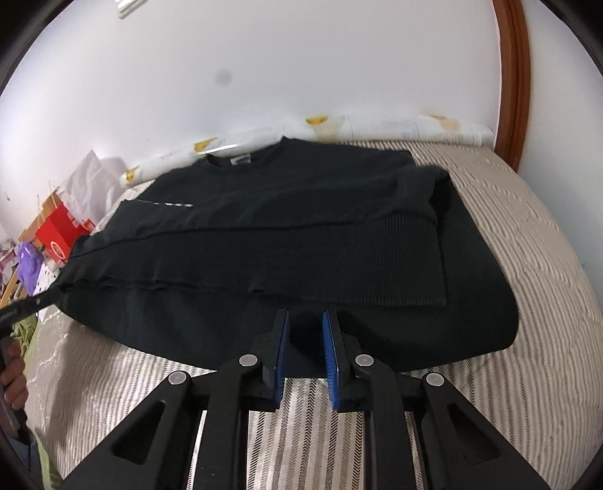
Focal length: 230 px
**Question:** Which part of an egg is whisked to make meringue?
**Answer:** The egg white.

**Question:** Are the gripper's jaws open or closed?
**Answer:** Open, with a gap between them.

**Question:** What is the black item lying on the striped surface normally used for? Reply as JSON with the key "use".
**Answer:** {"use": "wearing on the upper body"}

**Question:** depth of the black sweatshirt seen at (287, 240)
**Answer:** 170 mm.

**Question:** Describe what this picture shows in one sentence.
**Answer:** A wrist-camera view shows a gripper in front of a partly folded black garment lying on a striped, light-coloured surface, with bags and other items off to the left.

